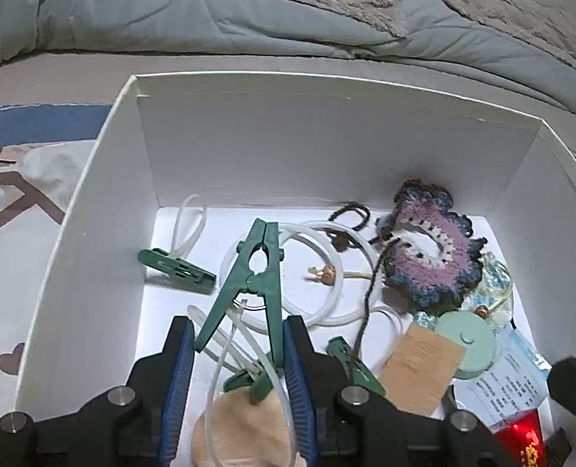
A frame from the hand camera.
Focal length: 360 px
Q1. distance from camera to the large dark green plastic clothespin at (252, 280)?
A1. roughly 5.1in

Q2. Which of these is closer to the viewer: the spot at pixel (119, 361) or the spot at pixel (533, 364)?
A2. the spot at pixel (119, 361)

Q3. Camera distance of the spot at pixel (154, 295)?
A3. roughly 8.8in

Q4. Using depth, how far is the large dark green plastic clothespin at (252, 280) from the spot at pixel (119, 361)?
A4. roughly 4.0in

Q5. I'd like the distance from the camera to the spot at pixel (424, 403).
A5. roughly 7.4in

